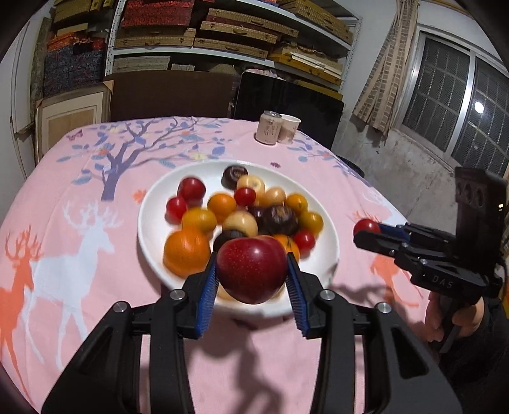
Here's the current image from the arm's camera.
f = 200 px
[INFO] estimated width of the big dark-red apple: 3.8 centimetres
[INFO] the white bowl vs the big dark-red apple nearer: the big dark-red apple
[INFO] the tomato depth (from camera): 16.9 centimetres
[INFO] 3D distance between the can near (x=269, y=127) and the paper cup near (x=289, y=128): 7.5 centimetres
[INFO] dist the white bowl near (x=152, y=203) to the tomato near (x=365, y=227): 24.2 centimetres
